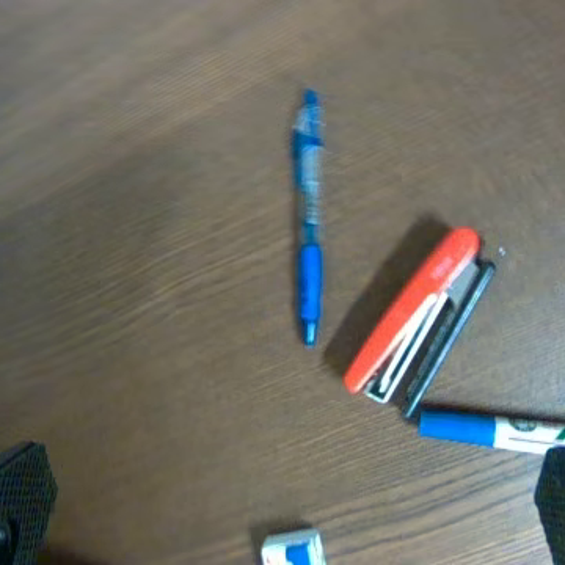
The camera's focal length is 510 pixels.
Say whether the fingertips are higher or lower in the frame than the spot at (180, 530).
Higher.
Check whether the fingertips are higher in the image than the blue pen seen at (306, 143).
No.
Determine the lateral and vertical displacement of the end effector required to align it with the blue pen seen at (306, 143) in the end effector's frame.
Right: 0.4 cm / up: 2.2 cm.
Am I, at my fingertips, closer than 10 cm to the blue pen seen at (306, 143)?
No.
